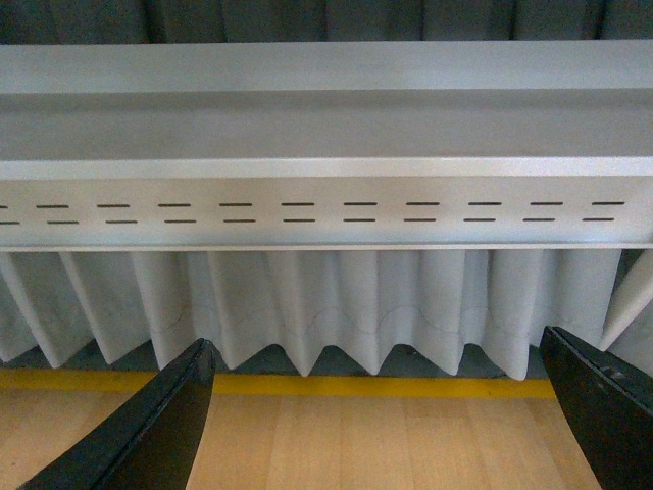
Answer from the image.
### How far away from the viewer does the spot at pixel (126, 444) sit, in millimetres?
~66 millimetres.

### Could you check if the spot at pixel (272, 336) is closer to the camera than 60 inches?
Yes.

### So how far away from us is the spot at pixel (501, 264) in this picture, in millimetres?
~679 millimetres.

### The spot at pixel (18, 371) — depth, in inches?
~30.0 inches.

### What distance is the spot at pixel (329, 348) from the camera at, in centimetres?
~78.5 centimetres.

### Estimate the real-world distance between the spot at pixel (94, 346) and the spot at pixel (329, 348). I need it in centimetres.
~46.2 centimetres.

